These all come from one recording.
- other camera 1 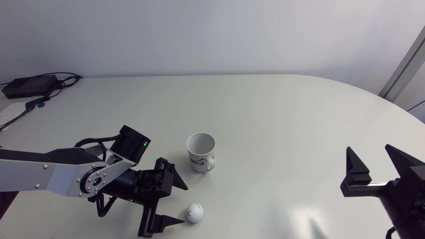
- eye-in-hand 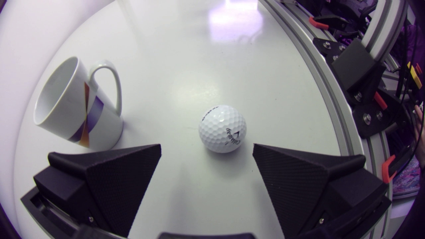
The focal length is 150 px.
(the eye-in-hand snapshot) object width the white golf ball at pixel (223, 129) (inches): 1.6
